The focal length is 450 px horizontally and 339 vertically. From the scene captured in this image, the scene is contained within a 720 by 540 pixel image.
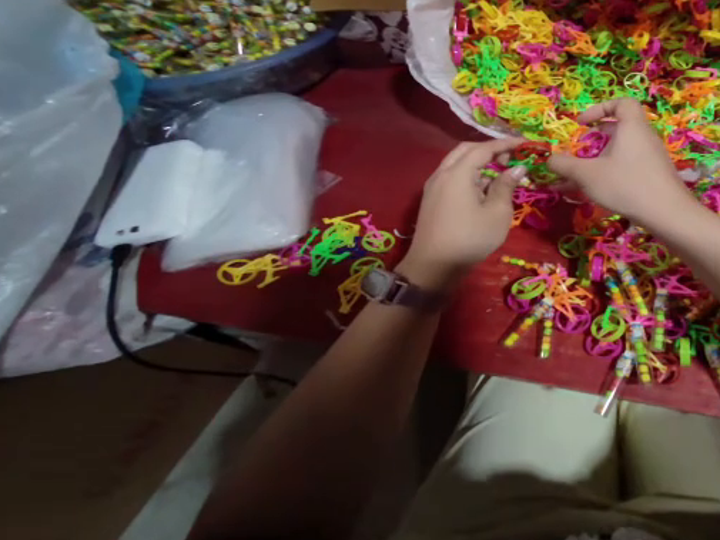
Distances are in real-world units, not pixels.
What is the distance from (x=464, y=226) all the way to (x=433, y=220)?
0.91 inches

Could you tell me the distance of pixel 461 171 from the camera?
312 millimetres

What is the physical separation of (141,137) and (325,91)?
0.702 ft

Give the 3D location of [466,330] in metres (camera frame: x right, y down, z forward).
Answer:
(0.091, 0.072, 0.424)

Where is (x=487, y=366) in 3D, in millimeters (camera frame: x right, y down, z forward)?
(104, 109, 407)

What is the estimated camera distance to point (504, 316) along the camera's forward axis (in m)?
0.412

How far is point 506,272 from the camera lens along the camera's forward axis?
0.433 meters

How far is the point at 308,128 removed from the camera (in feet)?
1.837

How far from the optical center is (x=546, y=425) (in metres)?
0.464

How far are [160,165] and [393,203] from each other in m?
0.252

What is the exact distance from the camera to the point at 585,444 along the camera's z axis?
0.457 metres

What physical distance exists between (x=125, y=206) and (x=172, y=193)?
0.041 m

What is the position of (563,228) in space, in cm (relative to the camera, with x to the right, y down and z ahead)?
(19.5, -4.4, 43.1)

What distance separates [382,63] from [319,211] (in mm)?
328

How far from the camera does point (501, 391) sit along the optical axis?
1.657 ft

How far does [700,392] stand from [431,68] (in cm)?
46.9

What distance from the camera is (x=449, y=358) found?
0.423 meters

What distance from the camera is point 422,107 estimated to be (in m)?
0.579
